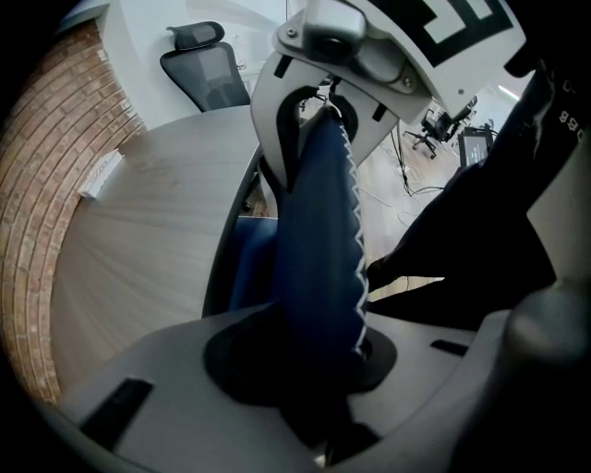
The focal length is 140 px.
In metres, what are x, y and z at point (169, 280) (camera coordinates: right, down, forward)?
(-0.133, 0.047, 0.112)

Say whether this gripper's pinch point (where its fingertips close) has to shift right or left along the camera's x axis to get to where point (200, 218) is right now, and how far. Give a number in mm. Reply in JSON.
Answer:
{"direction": "left", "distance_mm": 118}

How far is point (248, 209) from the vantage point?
1006 mm

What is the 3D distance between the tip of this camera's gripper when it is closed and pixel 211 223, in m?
0.125

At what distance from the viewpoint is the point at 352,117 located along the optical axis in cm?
7.2

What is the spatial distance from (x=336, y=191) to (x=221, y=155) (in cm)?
19.9

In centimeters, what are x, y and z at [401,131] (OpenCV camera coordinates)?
(177.5, -176.6, 170.4)

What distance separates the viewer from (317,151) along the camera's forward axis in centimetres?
10.6

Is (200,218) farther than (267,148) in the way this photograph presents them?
Yes

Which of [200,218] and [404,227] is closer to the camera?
[200,218]

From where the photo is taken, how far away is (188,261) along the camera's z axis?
0.397ft

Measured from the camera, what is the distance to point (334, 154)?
3.73 inches

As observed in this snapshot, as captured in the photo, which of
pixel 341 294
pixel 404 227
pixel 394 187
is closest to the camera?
pixel 341 294

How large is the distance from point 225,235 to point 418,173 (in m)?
2.054

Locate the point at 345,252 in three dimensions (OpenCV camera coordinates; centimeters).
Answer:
(2.6, 0.9, 7.1)

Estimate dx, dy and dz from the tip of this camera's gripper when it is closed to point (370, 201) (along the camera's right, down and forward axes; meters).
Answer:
(0.611, -0.334, 0.960)

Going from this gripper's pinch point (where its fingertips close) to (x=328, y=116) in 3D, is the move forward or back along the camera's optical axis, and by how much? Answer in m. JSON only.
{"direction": "back", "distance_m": 0.025}

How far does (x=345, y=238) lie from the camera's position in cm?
7.3

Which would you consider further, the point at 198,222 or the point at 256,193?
the point at 256,193

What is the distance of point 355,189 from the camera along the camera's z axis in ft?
0.268

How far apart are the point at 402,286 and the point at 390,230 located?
0.434 meters

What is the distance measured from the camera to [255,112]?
73 millimetres

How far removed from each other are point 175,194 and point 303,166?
181mm

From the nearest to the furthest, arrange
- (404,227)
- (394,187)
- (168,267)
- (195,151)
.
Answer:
(168,267) < (195,151) < (404,227) < (394,187)

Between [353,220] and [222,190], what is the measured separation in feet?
0.511

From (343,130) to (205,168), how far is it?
0.631 feet

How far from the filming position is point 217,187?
6.25 inches
